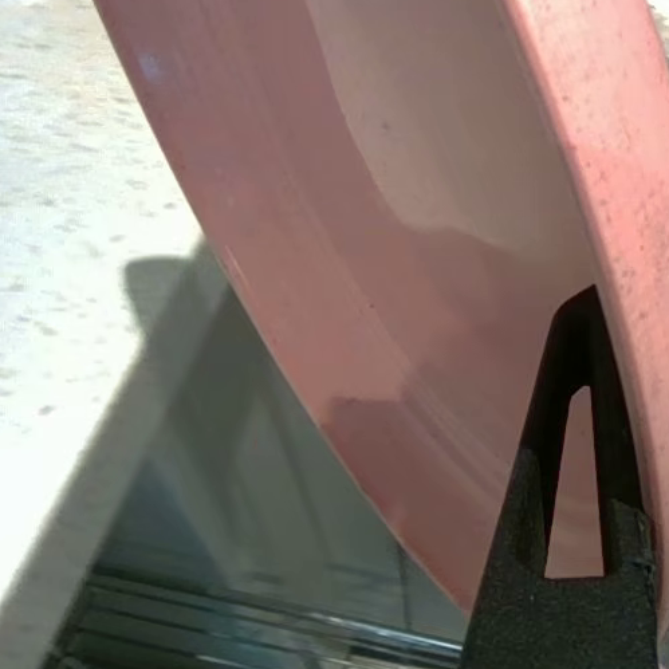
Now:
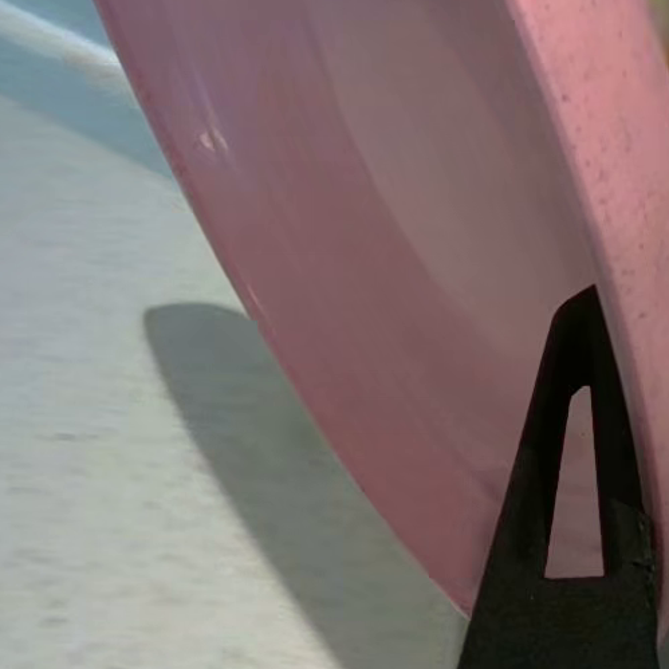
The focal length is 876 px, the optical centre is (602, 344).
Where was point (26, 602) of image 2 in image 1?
out of view
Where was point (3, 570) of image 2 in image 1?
out of view
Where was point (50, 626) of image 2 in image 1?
out of view
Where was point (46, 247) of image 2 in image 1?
out of view
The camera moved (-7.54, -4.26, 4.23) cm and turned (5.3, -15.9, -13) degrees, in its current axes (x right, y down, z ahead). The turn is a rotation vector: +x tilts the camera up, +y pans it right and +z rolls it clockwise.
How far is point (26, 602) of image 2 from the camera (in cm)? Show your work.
Match in image 1: out of view, so can't triangulate
Depth ~ 28.3 cm
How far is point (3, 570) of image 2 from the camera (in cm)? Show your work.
Match in image 1: out of view, so can't triangulate
Depth ~ 28.9 cm
